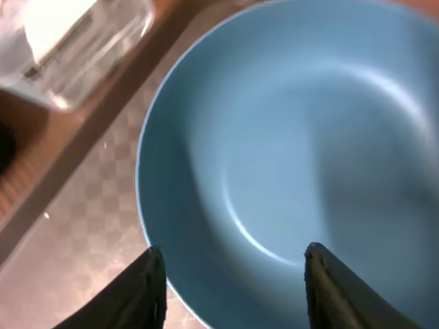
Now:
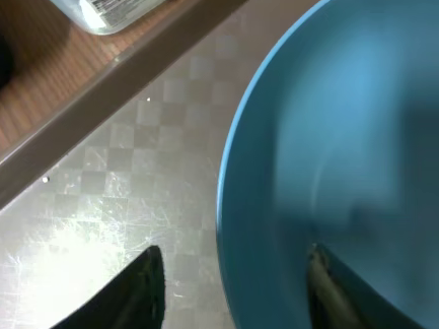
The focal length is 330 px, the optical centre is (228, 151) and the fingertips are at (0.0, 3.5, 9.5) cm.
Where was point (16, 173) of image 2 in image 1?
[26, 213]
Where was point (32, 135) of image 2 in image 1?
[32, 185]
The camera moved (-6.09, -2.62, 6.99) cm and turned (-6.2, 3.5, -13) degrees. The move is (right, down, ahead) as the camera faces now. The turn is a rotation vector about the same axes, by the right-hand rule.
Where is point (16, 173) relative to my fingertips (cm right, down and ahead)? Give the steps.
Match in image 1: (26, 213)
Lens distortion: small
With the camera's turn undone = (26, 213) rotated by (6.2, -3.5, 13) degrees = (-6, 128)
Disparity in y = 128 - 173 = -45 px
Pixels from centre = 128 - 151 = -23 px
Depth = (focal length * move down - pixels from centre * move ahead) / disparity = (330 * (-2.62) - (-23) * 6.99) / (-45) = (-864.6 - (-160.77)) / (-45) = -703.83 / (-45) = 15.6 cm
Right of the camera = (x - centre x) * depth / focal length = (16 - 228) * 15.6 / 330 = -10.0 cm
Down from the camera = (y - centre y) * depth / focal length = (173 - 151) * 15.6 / 330 = 1.0 cm
From the fingertips = (right, down, depth) - fingertips = (-10.0, 1.0, 15.6) - (0.0, 3.5, 9.5) = (-10.0, -2.5, 6.1) cm
Would the fingertips close on that exact spot? no
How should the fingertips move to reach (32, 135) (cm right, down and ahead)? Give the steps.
Match in image 1: (32, 185)
Lens distortion: small
With the camera's turn undone = (32, 185) rotated by (6.2, -3.5, 13) degrees = (5, 101)
Disparity in y = 101 - 135 = -34 px
Pixels from centre = 101 - 151 = -50 px
Depth = (focal length * move down - pixels from centre * move ahead) / disparity = (330 * (-2.62) - (-50) * 6.99) / (-34) = (-864.6 - (-349.5)) / (-34) = -515.1 / (-34) = 15.2 cm
Right of the camera = (x - centre x) * depth / focal length = (32 - 228) * 15.2 / 330 = -9.0 cm
Down from the camera = (y - centre y) * depth / focal length = (135 - 151) * 15.2 / 330 = -0.7 cm
From the fingertips = (right, down, depth) - fingertips = (-9.0, -0.7, 15.2) - (0.0, 3.5, 9.5) = (-9.0, -4.2, 5.7) cm
Would the fingertips close on that exact spot? no
